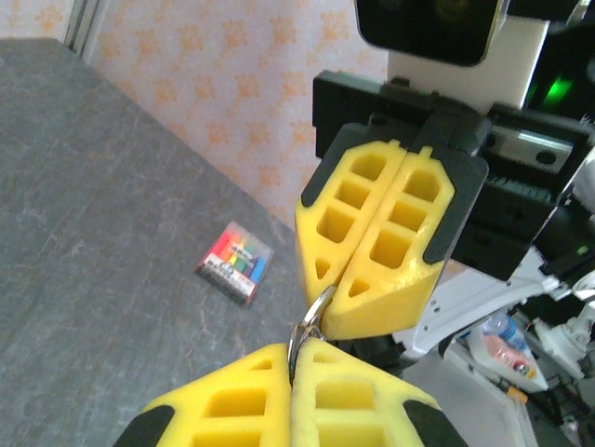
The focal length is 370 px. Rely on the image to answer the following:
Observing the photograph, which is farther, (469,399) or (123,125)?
(469,399)

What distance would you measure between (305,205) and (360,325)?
0.138 ft

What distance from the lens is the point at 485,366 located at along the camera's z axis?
2.932ft

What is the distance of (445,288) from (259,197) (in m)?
0.478

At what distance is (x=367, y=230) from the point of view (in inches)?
4.48

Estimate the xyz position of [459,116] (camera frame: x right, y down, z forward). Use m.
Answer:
(0.059, -0.038, 0.129)

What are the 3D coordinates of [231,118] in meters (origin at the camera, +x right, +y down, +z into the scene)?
(-0.130, -0.221, 0.765)

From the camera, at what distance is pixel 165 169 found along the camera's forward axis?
0.658 metres

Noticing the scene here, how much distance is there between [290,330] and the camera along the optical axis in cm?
58.4

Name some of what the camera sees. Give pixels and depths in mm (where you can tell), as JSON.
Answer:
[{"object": "ring", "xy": [311, 321]}, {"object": "crayon box", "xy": [235, 263], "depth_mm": 583}]

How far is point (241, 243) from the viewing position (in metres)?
0.622

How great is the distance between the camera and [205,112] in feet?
2.535

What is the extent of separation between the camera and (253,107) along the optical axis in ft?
2.433

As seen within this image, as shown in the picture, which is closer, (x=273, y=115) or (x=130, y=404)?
(x=130, y=404)

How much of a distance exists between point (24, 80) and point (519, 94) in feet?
2.350

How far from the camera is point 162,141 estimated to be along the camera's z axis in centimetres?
70.8

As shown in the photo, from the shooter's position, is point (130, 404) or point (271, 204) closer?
point (130, 404)

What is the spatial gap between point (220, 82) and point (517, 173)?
0.694 meters
